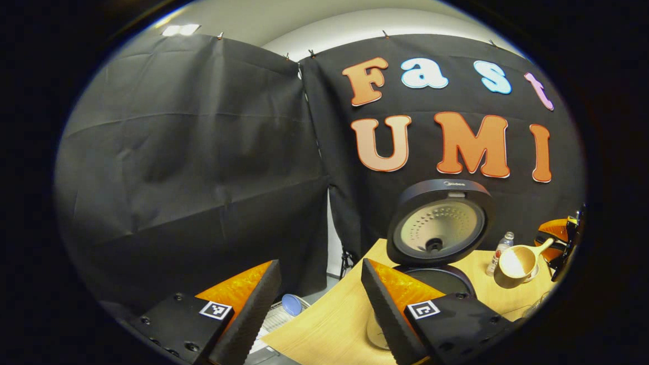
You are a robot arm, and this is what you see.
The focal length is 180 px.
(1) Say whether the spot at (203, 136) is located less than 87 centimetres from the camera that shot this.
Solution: yes
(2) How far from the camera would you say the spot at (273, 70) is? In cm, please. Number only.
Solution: 86.4
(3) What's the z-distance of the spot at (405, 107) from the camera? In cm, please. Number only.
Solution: 73.4
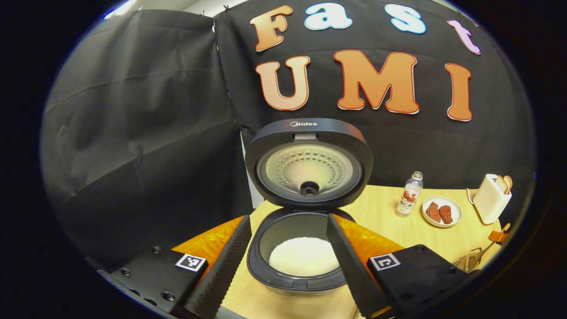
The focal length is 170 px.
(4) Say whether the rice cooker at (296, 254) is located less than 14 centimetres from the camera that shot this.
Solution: no
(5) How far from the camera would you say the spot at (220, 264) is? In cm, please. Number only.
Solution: 7.0
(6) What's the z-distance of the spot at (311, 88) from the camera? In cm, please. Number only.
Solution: 70.5
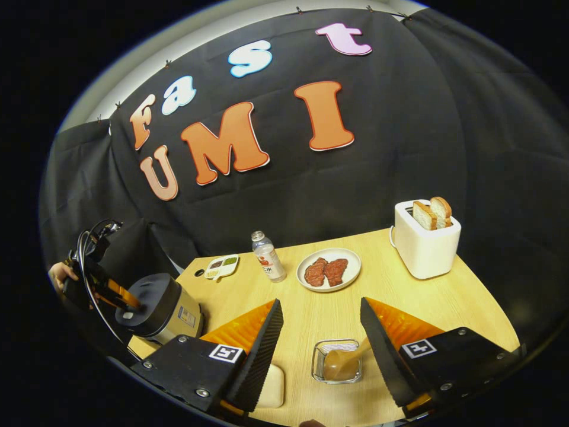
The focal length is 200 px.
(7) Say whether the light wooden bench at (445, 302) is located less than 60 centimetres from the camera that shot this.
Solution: yes
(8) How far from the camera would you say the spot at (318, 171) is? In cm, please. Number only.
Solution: 67.7
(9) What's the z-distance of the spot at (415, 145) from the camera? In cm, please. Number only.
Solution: 53.2
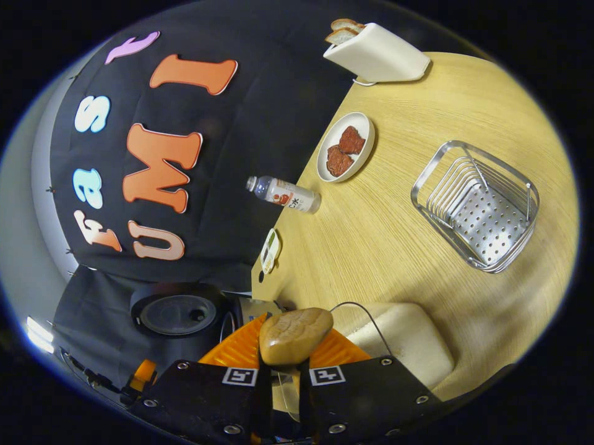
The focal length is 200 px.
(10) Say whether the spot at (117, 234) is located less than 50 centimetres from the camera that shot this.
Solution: no
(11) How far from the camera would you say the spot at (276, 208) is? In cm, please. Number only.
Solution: 83.5
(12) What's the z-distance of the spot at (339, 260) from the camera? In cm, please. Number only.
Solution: 39.5
